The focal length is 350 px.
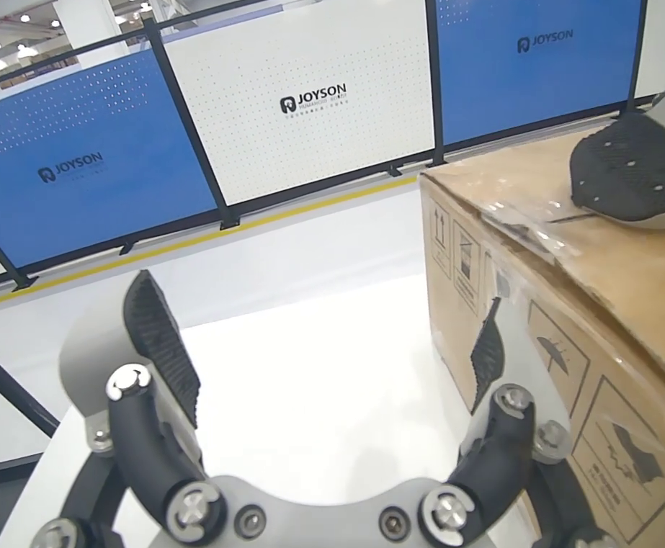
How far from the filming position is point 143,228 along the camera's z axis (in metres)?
2.18

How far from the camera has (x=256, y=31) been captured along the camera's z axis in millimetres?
1819

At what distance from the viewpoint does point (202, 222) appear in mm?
2232

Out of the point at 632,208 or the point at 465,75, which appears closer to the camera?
the point at 632,208

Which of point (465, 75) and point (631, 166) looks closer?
point (631, 166)

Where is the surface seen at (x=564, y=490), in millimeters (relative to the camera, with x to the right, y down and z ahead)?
(54, 51, 78)

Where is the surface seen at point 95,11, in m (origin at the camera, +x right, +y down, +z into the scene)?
(-2.307, -2.563, 3.133)

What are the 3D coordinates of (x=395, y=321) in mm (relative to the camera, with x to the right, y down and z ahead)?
(65, 49, 358)

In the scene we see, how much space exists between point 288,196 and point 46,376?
1636mm

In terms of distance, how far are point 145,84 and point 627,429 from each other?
2274 mm

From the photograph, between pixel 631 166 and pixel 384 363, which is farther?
pixel 384 363

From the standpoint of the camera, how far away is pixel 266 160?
2.17m

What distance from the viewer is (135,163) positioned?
1.97 m

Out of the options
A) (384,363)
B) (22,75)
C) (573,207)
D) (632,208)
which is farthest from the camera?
(22,75)

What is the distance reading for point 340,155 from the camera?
225.1cm

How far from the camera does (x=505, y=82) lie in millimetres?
2178

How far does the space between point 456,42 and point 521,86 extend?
0.54 metres

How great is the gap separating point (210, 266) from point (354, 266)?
2.667 ft

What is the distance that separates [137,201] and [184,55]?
87.8 cm

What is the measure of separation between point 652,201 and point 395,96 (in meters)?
2.28

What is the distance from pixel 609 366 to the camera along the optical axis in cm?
10.0

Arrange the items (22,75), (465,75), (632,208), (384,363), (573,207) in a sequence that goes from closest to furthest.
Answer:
1. (632,208)
2. (573,207)
3. (384,363)
4. (22,75)
5. (465,75)

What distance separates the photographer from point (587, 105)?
231.4 centimetres
